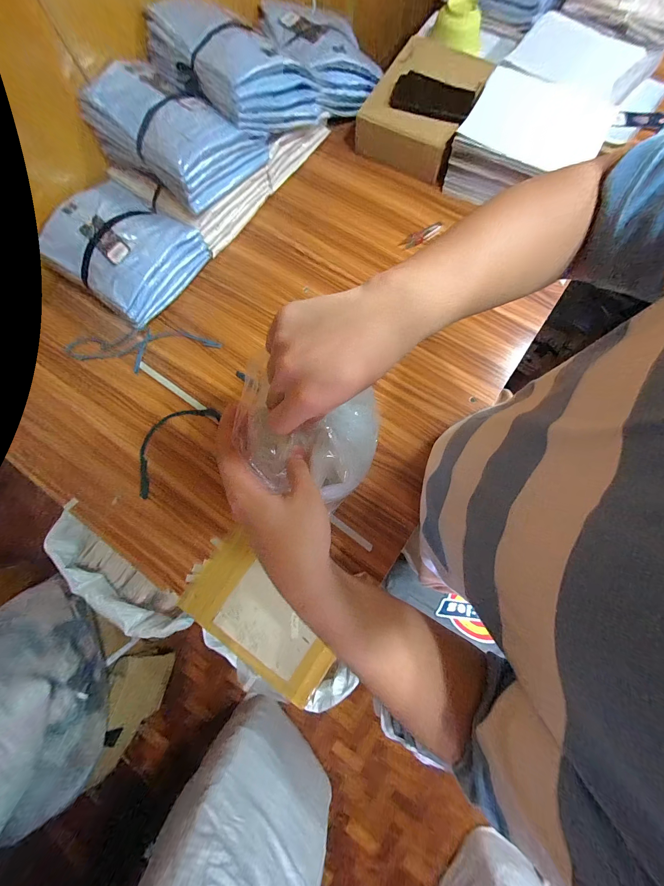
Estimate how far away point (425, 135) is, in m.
0.621
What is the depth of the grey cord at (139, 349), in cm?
60.0
